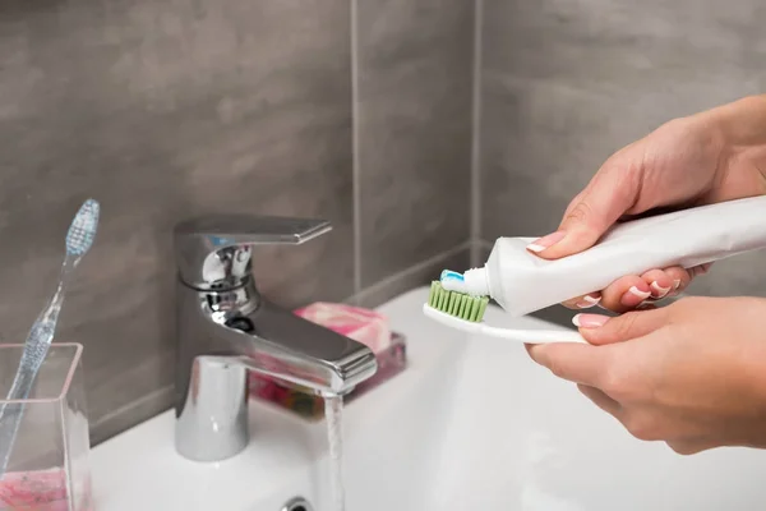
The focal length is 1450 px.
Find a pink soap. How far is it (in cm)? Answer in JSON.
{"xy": [351, 323], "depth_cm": 88.1}
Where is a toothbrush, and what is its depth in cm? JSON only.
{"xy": [474, 314], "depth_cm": 70.6}
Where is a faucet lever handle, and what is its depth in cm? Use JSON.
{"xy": [234, 244], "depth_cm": 77.0}
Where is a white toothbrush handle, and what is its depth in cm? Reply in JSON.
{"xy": [503, 331], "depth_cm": 69.5}
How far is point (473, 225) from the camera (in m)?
1.037
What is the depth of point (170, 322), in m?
0.832
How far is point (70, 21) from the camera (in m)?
0.739
